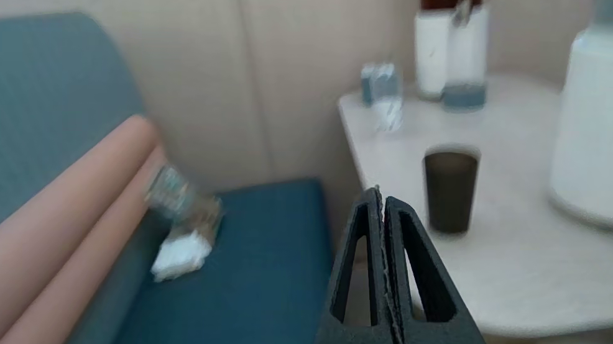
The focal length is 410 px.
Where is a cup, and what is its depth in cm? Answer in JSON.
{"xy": [450, 190], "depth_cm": 54.8}
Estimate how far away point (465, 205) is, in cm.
56.4
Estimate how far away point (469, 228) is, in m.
0.60
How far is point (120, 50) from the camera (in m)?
1.30
